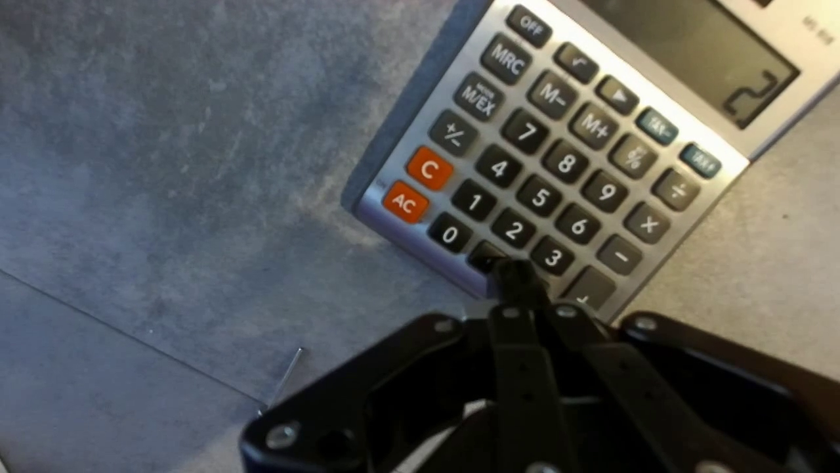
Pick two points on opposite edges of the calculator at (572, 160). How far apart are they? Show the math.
True size ≈ 13.5 cm
Opposite edges: (363, 160), (755, 160)
Apparent size = 755 - 363 = 392 px
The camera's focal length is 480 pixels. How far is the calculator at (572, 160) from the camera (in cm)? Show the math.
Depth = focal length · true size / apparent size = 480 · 13.5 / 392 = 16.5 cm
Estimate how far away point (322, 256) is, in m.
0.18
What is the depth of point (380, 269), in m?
0.19
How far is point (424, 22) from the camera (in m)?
0.17
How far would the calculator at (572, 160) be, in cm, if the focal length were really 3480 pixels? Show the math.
Depth = focal length · true size / apparent size = 3480 · 13.5 / 392 = 119.8 cm
